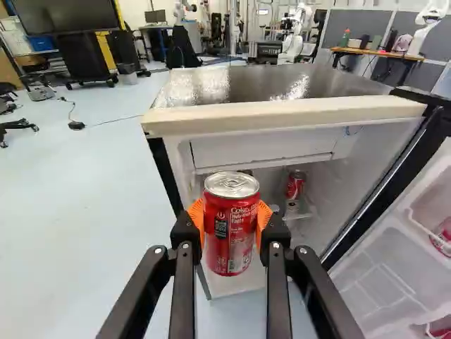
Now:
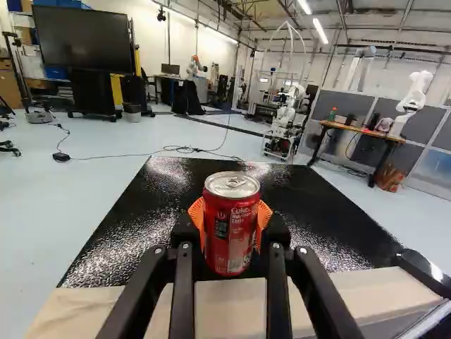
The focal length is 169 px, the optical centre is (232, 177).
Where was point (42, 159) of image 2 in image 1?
[60, 129]
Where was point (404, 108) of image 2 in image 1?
[424, 18]
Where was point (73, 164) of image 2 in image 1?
[89, 130]
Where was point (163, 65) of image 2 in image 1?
[146, 13]
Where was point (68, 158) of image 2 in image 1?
[83, 125]
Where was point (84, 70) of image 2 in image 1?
[70, 33]
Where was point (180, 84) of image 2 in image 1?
[169, 33]
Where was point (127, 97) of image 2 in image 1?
[118, 56]
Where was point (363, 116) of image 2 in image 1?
[379, 36]
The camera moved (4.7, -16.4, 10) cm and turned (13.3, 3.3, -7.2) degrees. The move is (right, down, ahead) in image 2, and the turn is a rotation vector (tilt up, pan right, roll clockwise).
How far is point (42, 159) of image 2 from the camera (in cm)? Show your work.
In image 1: (60, 129)
Lens distortion: too large to triangulate
Depth ≈ 184.2 cm
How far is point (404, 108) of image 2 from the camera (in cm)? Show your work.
In image 1: (424, 18)
Lens distortion: too large to triangulate
Depth ≈ 188.4 cm
